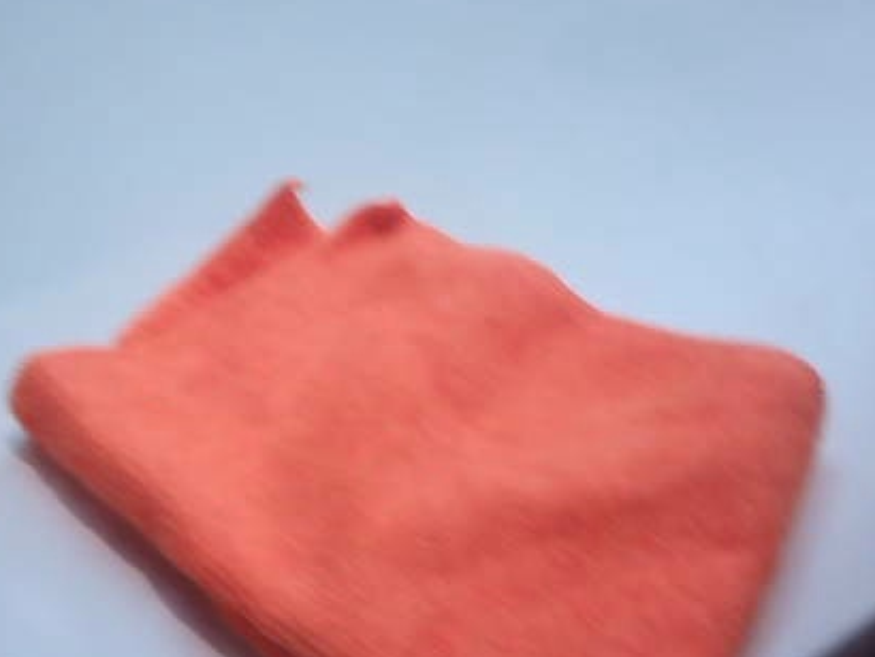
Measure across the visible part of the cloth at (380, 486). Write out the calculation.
Physical size: about 18.7 cm
Endpoints: (36, 354), (751, 629)
Size in pixels = sqrt((751 - 36)^2 + (629 - 354)^2) = 766 px
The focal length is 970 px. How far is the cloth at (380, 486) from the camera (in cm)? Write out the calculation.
Distance = focal length * physical size / size in pixels = 970 * 18.7 / 766 = 23.7 cm
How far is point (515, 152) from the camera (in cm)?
39.0
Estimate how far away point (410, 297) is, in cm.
29.5
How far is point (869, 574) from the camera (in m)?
0.238
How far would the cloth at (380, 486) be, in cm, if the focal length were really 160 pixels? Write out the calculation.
Distance = focal length * physical size / size in pixels = 160 * 18.7 / 766 = 3.9 cm
